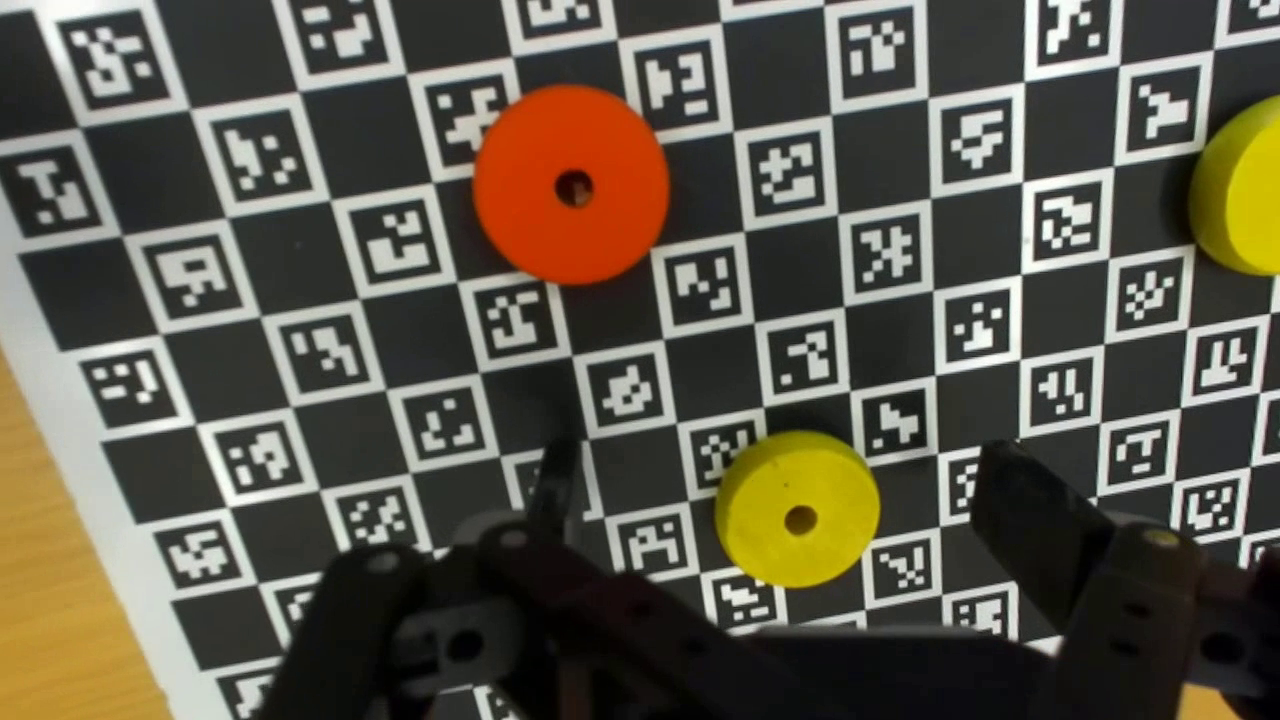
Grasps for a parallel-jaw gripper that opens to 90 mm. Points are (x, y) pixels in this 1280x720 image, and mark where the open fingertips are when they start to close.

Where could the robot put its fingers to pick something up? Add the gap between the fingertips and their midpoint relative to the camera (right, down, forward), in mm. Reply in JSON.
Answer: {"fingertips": [[679, 560], [905, 436]], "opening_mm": 59, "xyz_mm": [34, 31, 170]}

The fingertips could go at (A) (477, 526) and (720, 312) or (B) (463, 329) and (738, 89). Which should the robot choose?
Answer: B

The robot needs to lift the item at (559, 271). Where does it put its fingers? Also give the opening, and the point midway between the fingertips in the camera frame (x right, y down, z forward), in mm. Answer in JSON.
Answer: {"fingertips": [[423, 185], [714, 181]], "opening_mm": 57, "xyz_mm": [-14, -35, 143]}

